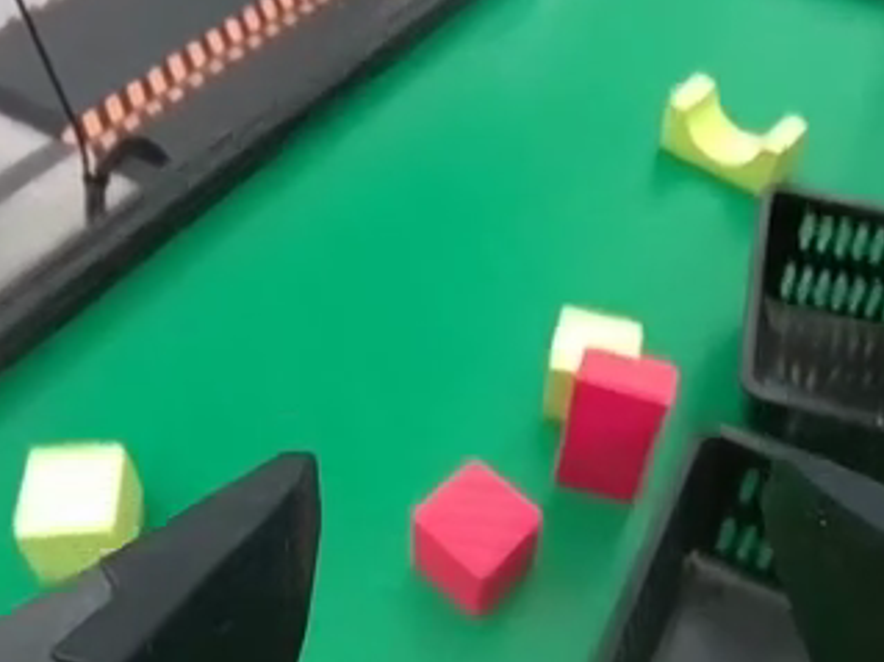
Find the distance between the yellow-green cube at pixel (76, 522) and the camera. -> about 270 mm
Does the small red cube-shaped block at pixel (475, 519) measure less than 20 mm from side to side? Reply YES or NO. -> NO
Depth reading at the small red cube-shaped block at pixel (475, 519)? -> about 274 mm
